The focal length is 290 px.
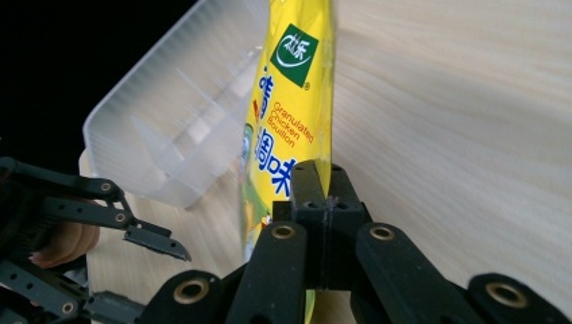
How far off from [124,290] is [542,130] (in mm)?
372

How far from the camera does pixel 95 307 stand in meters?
0.154

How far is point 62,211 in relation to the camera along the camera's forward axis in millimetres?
170

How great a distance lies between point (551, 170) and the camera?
6.58 inches

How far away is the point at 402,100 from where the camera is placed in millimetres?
243

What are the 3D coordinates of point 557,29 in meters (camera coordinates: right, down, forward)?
(0.194, -0.095, 0.209)

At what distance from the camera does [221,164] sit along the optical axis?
11.70 inches

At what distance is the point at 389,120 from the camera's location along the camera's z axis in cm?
24.0

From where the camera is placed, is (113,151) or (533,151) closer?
(533,151)

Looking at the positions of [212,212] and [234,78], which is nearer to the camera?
[212,212]

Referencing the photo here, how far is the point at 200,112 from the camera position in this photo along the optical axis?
391 millimetres

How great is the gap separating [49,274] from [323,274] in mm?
173

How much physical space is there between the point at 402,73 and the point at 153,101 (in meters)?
0.283

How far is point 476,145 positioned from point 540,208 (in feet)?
0.170

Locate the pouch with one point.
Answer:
(288, 122)

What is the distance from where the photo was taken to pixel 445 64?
24.0cm

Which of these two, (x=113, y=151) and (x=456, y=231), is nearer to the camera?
(x=456, y=231)

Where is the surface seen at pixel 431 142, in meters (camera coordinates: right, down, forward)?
(0.105, -0.014, 0.212)
